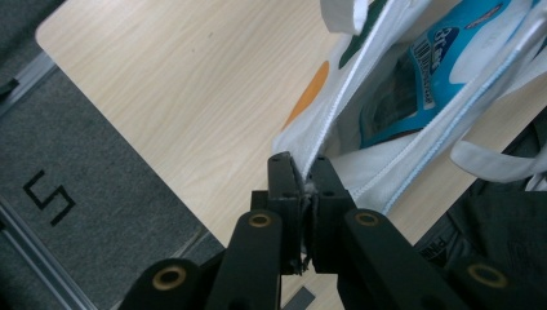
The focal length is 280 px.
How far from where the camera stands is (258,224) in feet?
0.233

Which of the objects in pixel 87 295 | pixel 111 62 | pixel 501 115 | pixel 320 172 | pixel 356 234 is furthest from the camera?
pixel 87 295

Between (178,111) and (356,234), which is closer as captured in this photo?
(356,234)

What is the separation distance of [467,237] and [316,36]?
353mm

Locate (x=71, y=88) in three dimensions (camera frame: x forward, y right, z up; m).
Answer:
(1.100, -0.797, 0.262)

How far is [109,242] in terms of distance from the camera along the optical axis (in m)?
1.037

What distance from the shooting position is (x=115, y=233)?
1038 millimetres

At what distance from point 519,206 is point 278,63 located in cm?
37.7

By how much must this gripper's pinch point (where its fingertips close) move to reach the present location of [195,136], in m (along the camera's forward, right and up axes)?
(0.267, -0.115, 0.031)

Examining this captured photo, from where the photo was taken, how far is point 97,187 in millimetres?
1057

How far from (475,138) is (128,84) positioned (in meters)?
0.472

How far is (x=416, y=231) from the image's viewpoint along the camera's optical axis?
1.119 ft

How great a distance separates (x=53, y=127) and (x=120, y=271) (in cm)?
62.2

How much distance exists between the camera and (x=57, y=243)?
104.8cm

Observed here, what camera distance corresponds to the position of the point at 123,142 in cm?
106.6

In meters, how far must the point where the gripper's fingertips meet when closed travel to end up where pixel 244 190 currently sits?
0.260

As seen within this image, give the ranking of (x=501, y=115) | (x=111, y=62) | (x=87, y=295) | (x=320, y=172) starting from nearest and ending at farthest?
(x=320, y=172), (x=501, y=115), (x=111, y=62), (x=87, y=295)

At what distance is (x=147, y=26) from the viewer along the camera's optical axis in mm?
405

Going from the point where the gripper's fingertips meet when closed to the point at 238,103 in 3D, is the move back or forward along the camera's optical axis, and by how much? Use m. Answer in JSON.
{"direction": "forward", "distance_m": 0.269}

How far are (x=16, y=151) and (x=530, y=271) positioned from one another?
153.2cm

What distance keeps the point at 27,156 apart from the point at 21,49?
43.9 centimetres

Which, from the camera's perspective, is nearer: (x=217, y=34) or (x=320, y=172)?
(x=320, y=172)

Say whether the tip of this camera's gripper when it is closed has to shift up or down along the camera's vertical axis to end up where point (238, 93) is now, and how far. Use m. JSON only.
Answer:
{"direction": "up", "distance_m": 0.090}

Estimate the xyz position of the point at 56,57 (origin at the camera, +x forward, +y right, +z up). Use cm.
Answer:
(41.2, -32.2, 14.4)

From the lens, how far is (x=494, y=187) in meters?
0.383

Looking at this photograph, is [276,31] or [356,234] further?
[276,31]

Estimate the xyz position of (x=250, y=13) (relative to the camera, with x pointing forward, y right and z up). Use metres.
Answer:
(0.395, -0.030, 0.200)
